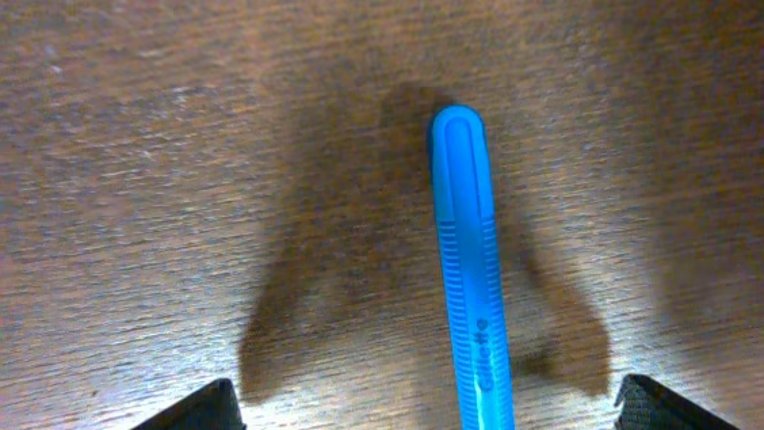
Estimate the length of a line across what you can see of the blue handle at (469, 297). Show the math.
Real span ~ 1.0 cm
Endpoints: (446, 300), (500, 294)
Apparent span = sqrt((500 - 446)**2 + (300 - 294)**2) = 54 px
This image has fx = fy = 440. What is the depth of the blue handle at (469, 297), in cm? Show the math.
Depth = focal length * real span / apparent span = 440 * 1.0 / 54 = 8.1 cm
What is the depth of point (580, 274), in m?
0.095
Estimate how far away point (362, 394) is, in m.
0.102
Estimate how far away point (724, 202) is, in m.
0.092
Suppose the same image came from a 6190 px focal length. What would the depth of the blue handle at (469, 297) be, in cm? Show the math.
Depth = focal length * real span / apparent span = 6190 * 1.0 / 54 = 114.6 cm
